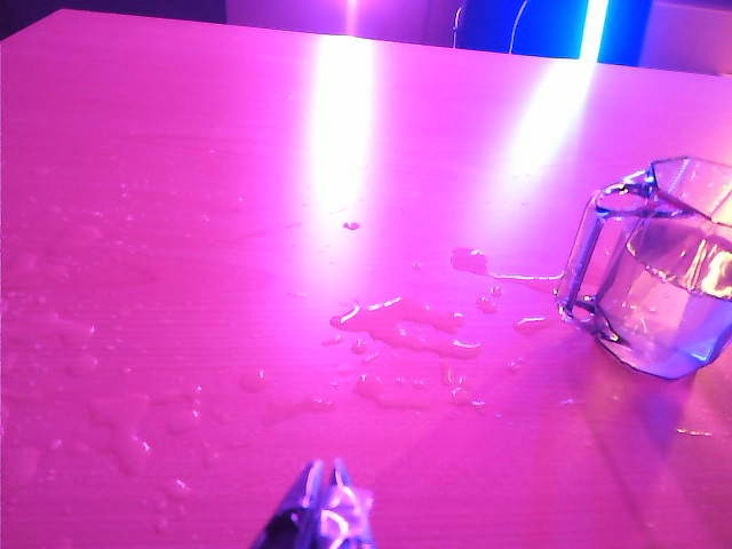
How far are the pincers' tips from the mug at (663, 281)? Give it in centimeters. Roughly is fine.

approx. 23 centimetres

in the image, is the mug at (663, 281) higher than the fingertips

yes

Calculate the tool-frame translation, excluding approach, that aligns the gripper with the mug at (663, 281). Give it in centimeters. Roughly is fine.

right: 15 centimetres, down: 5 centimetres

